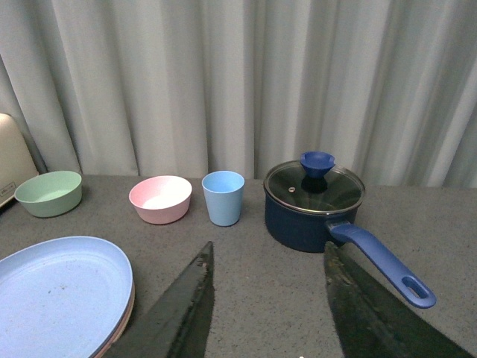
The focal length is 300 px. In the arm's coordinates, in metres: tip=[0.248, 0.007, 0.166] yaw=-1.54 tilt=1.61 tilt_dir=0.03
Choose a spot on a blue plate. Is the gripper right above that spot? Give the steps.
Blue plate: pixel (67, 286)
Where the gripper would land: below the image
Error right in the image ≈ -0.259 m
Error up in the image ≈ 0.224 m
Image right, in the arm's axes = (cos(yaw), sin(yaw)) = (cos(-1.54), sin(-1.54)) = (0.031, -1.000)
Image up, in the arm's axes = (-sin(yaw), cos(yaw)) = (1.000, 0.031)
Move = error right · image right + error up · image up = -0.259 · (0.031, -1.000) + 0.224 · (1.000, 0.031) = (0.216, 0.266) m
Target = tip + move = (0.248, 0.007) + (0.216, 0.266) = (0.464, 0.273) m
Length of the move = √(0.216² + 0.266²) = 0.343 m
Lined up (within 0.02 m)? 0.343 ≥ 0.02, so no
